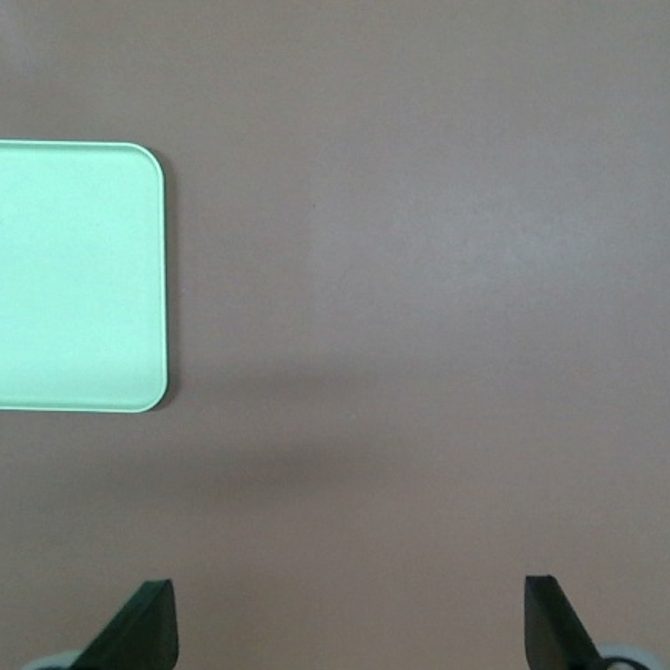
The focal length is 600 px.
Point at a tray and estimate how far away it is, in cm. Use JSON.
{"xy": [29, 241], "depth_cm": 58.7}
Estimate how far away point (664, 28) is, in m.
0.565
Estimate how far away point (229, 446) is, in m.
0.614
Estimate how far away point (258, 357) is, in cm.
60.4
